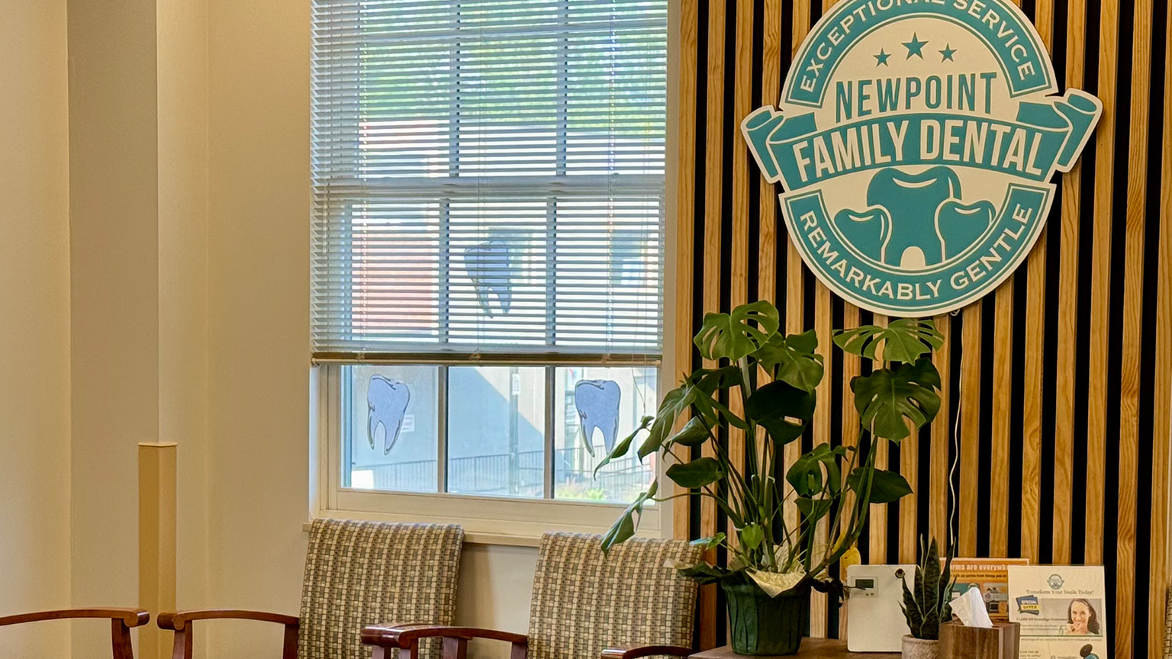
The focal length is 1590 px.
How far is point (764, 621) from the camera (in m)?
4.031
